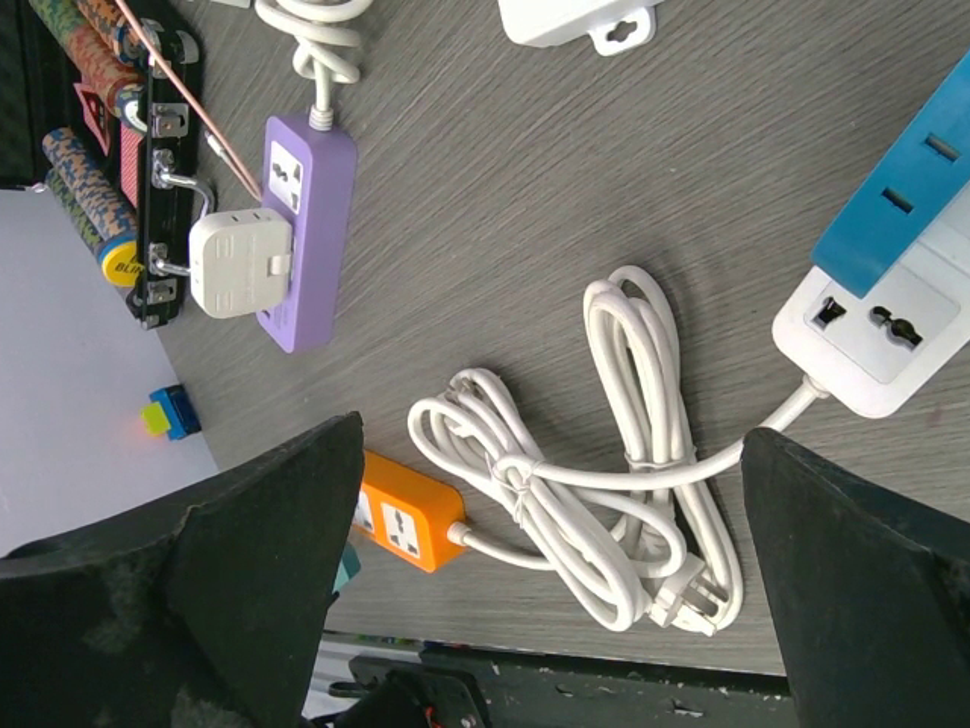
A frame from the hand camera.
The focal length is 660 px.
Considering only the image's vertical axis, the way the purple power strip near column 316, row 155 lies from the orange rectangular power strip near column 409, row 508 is up.
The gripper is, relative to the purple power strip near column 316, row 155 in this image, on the right.
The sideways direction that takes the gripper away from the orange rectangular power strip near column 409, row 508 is right.
